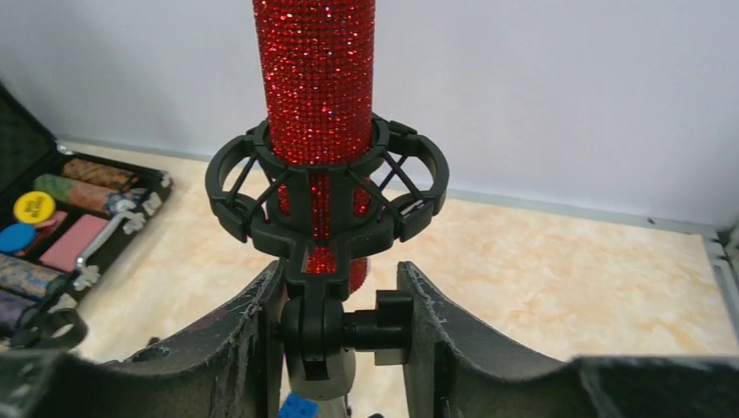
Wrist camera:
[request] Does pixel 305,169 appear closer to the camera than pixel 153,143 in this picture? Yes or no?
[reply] Yes
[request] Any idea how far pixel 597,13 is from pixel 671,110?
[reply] Around 6.3in
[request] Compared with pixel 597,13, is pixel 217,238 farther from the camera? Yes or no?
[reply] Yes
